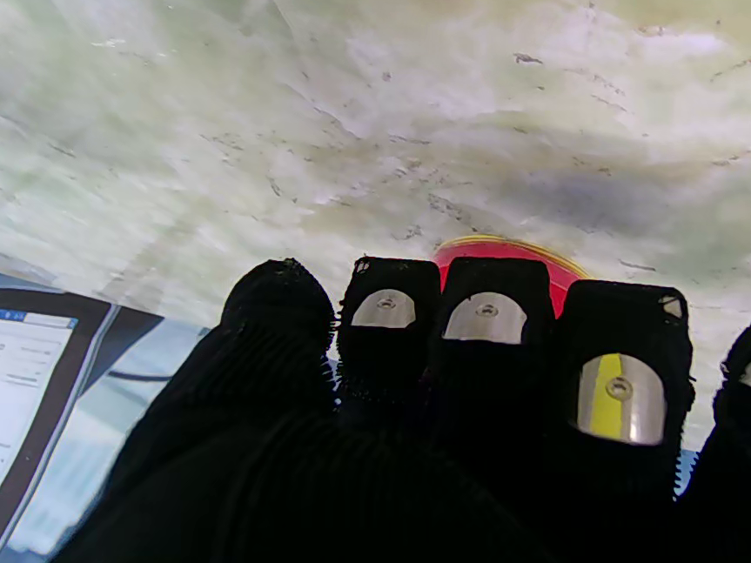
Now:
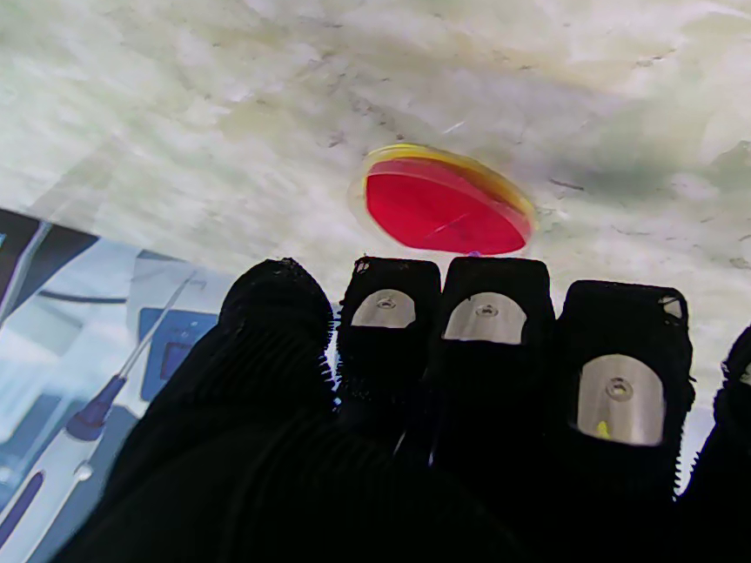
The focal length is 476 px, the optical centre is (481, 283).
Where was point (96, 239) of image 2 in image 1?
[160, 319]
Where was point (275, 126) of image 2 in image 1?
[354, 223]
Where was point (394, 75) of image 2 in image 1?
[475, 179]
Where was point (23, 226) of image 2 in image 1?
[96, 310]
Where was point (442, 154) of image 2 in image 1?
[515, 242]
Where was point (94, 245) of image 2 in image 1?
[159, 325]
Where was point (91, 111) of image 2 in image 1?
[182, 215]
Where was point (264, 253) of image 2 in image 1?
hidden
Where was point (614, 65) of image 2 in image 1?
[691, 166]
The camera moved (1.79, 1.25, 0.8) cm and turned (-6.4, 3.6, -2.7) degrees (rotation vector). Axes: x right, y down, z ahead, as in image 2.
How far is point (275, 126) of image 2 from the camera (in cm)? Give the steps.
Same point in image 1: (354, 223)
Lens distortion: small
Without the rotation = (354, 223) rotated by (6.4, -3.6, 2.7) degrees = (323, 159)
Disparity in x = 323 - 275 = 48 px
Pixels from centre = 323 - 481 = -158 px
Depth = (focal length * move right - pixels from centre * move ahead) / disparity = (476 * 1.79 - (-158) * 0.8) / 48 = (852.04 - (-126.4)) / 48 = 978.44 / 48 = 20.4 cm
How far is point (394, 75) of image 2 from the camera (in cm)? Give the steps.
Same point in image 1: (475, 179)
Lens distortion: small
Without the rotation = (475, 179) rotated by (6.4, -3.6, 2.7) degrees = (451, 120)
Disparity in x = 451 - 394 = 57 px
Pixels from centre = 451 - 481 = -30 px
Depth = (focal length * move right - pixels from centre * move ahead) / disparity = (476 * 1.79 - (-30) * 0.8) / 57 = (852.04 - (-24)) / 57 = 876.04 / 57 = 15.4 cm
